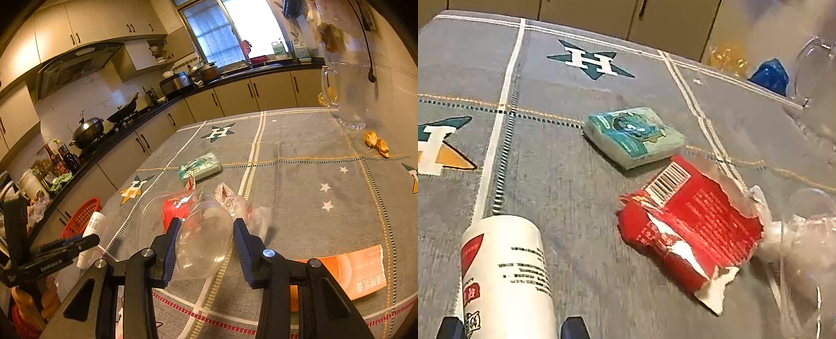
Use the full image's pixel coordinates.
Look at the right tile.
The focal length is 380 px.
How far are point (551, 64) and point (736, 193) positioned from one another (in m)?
0.26

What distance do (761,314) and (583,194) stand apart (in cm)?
14.4

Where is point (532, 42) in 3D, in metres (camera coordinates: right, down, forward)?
(-0.110, -0.163, 0.456)

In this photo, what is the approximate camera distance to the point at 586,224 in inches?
9.13

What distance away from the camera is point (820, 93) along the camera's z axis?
1.740 feet

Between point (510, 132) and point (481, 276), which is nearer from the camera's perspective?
point (481, 276)

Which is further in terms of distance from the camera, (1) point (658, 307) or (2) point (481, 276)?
(1) point (658, 307)

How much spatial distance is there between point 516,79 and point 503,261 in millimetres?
283

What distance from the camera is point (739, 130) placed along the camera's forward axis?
0.44 m

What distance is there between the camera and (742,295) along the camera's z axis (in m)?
0.23

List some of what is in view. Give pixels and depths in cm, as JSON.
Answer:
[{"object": "cup", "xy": [819, 276], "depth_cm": 23.4}, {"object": "white plastic bottle", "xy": [511, 314], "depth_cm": 10.0}, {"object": "red snack wrapper", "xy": [691, 226], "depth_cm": 25.7}, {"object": "green tissue pack", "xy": [632, 136], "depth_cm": 29.4}]

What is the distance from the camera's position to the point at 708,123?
0.42m

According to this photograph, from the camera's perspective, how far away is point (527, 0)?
4.479 ft

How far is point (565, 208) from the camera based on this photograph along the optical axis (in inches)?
9.30

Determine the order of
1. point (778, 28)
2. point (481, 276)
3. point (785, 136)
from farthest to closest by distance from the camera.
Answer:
point (778, 28) → point (785, 136) → point (481, 276)

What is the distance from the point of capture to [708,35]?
154.6 cm

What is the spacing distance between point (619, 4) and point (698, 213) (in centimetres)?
135.6

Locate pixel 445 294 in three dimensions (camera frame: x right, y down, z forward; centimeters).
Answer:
(-8.4, 5.9, 15.8)
